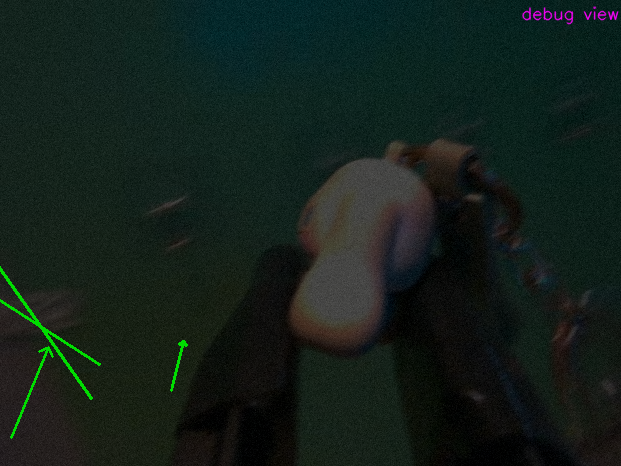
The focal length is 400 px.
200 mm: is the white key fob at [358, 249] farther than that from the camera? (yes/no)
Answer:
No
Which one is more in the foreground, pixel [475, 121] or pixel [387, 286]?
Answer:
Pixel [387, 286] is closer.
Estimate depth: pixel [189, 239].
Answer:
About 267 mm from the camera.
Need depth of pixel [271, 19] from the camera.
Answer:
It's roughly 242 mm from the lens.
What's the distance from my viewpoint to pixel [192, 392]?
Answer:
63 mm from the camera.
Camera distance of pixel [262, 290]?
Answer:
75 mm from the camera.
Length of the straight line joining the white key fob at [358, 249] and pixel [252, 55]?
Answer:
Best guess: 212 mm.
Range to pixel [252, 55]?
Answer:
Maybe 245 mm.
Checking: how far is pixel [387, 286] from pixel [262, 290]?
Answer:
Approximately 24 mm.
